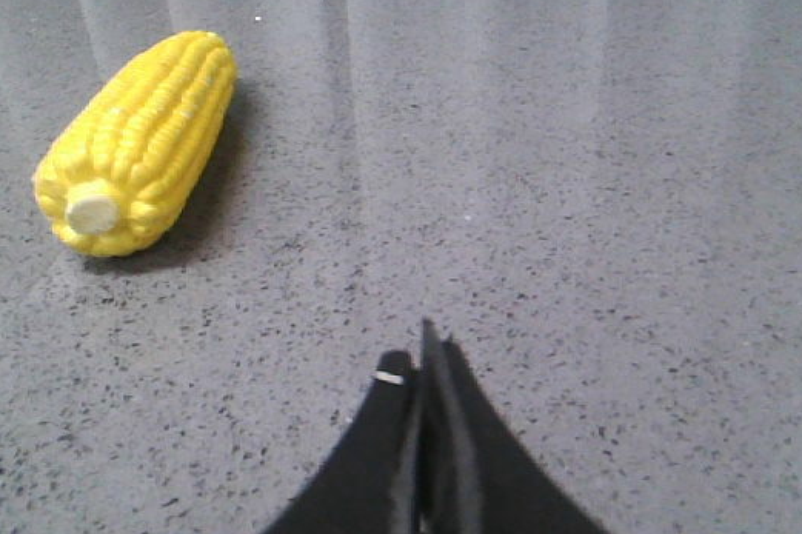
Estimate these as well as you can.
To grasp the corn, the jaws have to slide left.
The picture puts the corn at a depth of 25.7 centimeters.
